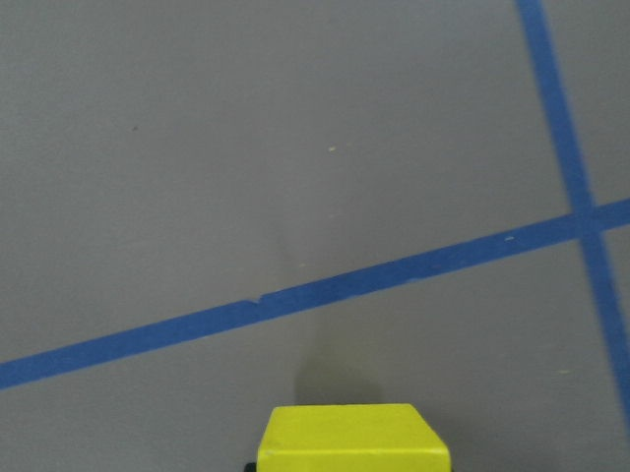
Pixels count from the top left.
The 3D distance between the point at column 512, row 193 and the point at column 164, row 329 comes to sixteen centimetres.
The depth at the point at column 149, row 362 is nineteen centimetres.
From the viewpoint of this photo, the point at column 181, row 90 is twenty centimetres away.
The point at column 149, row 362 and the point at column 198, row 239 are six centimetres apart.
The Euclidean distance from the point at column 598, row 198 to the point at column 286, row 198 measures fourteen centimetres.
